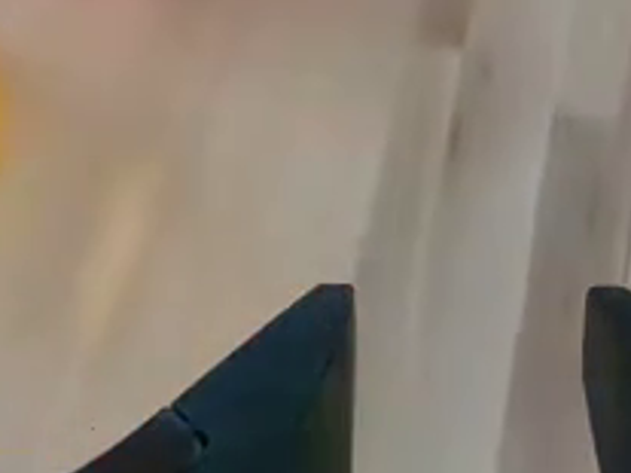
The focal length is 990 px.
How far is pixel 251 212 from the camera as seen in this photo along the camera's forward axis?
0.889 ft

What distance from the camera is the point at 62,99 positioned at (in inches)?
10.81

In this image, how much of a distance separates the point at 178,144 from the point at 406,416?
7.14 inches

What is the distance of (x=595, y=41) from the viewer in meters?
0.436

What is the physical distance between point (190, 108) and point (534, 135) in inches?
7.91

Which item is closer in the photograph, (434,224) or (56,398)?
(56,398)

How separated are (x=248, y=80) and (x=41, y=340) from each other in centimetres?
8.8

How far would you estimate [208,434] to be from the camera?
0.237 ft

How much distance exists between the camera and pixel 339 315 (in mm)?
96

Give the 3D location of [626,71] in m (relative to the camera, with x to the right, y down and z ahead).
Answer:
(0.141, -0.075, 0.433)

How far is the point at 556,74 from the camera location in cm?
43.2

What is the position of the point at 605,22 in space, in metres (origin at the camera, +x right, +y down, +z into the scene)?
(0.133, -0.098, 0.437)

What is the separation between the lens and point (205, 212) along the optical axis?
271 millimetres

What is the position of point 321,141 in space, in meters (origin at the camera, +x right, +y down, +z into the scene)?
(0.002, -0.027, 0.275)

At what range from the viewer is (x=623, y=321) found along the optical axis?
9.4 centimetres

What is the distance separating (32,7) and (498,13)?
22.9 centimetres

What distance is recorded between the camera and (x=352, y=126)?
27.6cm

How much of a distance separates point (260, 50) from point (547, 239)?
7.47 inches

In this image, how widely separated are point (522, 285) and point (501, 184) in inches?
1.74

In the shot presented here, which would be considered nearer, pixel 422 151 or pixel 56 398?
pixel 56 398
